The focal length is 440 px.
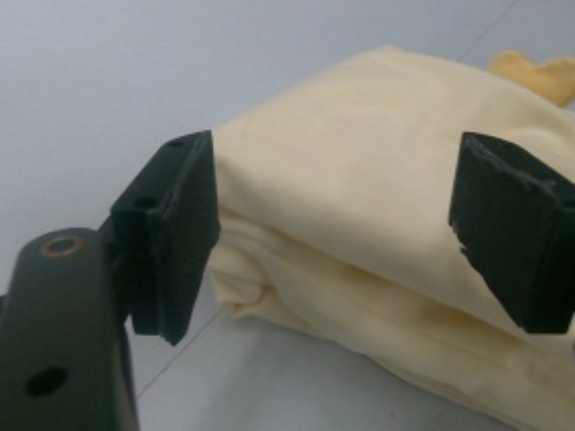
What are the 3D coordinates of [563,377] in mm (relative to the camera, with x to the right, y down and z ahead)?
(85, 50, 132)

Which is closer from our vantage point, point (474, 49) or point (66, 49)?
point (66, 49)

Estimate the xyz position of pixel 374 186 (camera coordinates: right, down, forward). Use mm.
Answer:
(31, -10, 152)

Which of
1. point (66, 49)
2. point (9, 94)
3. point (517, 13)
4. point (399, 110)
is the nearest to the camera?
point (399, 110)

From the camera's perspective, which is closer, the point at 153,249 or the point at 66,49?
the point at 153,249

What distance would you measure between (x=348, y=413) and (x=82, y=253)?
124 mm

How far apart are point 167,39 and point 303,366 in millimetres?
207

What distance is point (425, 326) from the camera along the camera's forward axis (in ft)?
0.47

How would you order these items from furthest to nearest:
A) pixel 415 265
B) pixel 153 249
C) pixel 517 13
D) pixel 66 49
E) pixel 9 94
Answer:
pixel 517 13 → pixel 66 49 → pixel 9 94 → pixel 415 265 → pixel 153 249

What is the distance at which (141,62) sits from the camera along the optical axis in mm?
252

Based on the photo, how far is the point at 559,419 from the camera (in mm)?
143

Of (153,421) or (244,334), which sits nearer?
(153,421)

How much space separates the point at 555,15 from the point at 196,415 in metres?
0.44

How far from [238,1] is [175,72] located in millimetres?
90

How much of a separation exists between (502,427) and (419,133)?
0.12m

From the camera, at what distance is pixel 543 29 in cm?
36.4

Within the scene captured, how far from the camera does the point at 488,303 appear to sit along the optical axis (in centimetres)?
12.3

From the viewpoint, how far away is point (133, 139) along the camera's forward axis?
0.22m

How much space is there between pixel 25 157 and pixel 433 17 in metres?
0.30

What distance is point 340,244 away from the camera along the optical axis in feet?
0.47

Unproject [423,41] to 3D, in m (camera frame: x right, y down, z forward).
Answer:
(0.101, -0.128, 0.318)

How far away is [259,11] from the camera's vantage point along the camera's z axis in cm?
30.2

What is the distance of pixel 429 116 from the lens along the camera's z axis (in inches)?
7.28
